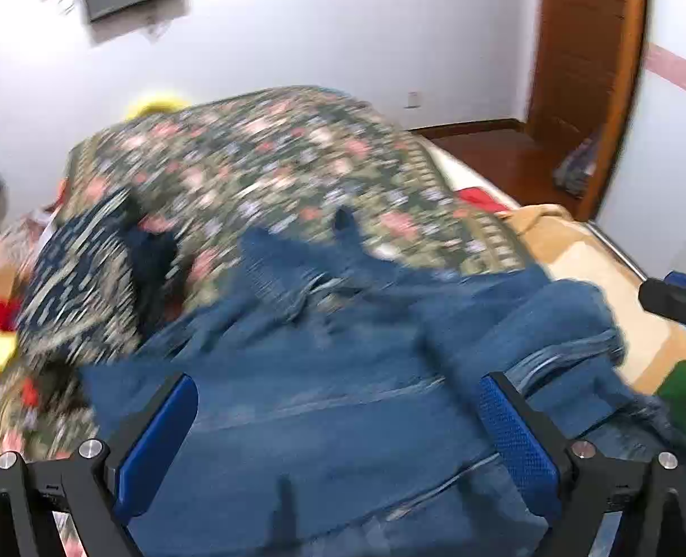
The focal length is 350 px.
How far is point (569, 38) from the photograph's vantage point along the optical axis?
122.8 cm

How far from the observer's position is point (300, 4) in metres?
1.105

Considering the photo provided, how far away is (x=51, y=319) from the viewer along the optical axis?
253 millimetres

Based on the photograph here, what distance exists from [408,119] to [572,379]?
1792mm

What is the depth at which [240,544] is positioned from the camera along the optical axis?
161mm

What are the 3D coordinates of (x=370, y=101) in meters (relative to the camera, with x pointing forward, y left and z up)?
(1.569, -0.139, 0.888)

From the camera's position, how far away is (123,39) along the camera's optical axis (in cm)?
89.8

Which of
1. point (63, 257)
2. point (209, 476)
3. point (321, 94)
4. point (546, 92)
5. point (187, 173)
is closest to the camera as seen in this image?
point (209, 476)

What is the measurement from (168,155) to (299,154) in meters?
0.260

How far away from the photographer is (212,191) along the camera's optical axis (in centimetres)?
57.1

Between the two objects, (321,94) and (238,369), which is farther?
(321,94)

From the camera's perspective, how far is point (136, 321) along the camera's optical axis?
0.280 metres

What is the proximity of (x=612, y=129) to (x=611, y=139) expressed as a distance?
3.7 cm

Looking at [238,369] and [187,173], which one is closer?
[238,369]

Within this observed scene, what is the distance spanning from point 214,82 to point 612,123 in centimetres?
153.3

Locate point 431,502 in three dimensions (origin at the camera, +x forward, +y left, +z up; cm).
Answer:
(16.9, -5.3, -13.3)

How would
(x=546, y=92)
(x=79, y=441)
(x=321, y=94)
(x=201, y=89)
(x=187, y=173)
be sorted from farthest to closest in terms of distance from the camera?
(x=546, y=92)
(x=201, y=89)
(x=321, y=94)
(x=187, y=173)
(x=79, y=441)

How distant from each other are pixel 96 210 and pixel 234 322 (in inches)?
8.87

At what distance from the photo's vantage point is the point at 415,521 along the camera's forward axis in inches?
6.17

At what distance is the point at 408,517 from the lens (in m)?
0.160

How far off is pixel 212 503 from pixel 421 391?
174 mm

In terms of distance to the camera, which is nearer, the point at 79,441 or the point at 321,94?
the point at 79,441

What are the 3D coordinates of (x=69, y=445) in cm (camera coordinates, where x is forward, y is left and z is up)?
(23.9, 28.0, -17.3)
